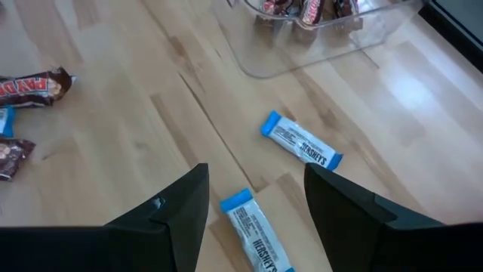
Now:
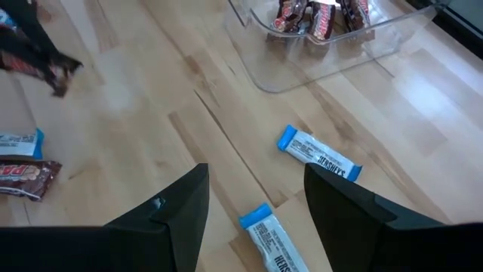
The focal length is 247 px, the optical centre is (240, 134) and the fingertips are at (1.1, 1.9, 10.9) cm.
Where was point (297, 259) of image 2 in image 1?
[275, 243]
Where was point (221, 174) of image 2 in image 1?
[203, 158]
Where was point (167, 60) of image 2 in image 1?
[150, 40]
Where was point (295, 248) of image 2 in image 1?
[274, 233]
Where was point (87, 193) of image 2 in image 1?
[63, 174]
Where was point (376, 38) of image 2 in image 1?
[364, 27]
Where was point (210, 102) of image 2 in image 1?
[195, 85]
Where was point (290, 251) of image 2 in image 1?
[269, 235]
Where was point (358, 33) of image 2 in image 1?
[346, 20]
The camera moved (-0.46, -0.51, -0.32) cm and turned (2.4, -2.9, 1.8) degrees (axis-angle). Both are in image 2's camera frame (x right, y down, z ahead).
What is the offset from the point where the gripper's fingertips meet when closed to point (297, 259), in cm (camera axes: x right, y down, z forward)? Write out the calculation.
Match in image 1: (275, 243)
Lens distortion: small
Corrected for the turn = (275, 243) rotated by (-2.4, 2.9, -1.8) degrees = (292, 255)
Parallax in x = 292 - 297 = -5 px, too small to triangulate
Depth by eye ≈ 22.2 cm
Right of the camera ≈ 5.2 cm
Down from the camera ≈ 11.4 cm
Offset = (right, down, depth) - fingertips = (5.2, 11.4, 22.2) - (1.1, 1.9, 10.9) = (4.1, 9.5, 11.3) cm
Is that point where the fingertips would close? no
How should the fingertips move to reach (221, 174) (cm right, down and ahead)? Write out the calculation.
Match in image 1: (203, 158)
Lens distortion: small
Corrected for the turn = (203, 158) rotated by (-2.4, 2.9, -1.8) degrees = (216, 169)
Parallax in x = 216 - 221 = -5 px, too small to triangulate
Depth by eye ≈ 26.3 cm
Right of the camera = (x - centre x) * depth / focal length = (221 - 240) * 26.3 / 247 = -2.0 cm
Down from the camera = (y - centre y) * depth / focal length = (174 - 134) * 26.3 / 247 = 4.3 cm
Offset = (right, down, depth) - fingertips = (-2.0, 4.3, 26.3) - (1.1, 1.9, 10.9) = (-3.1, 2.4, 15.4) cm
Is that point where the fingertips would close? no
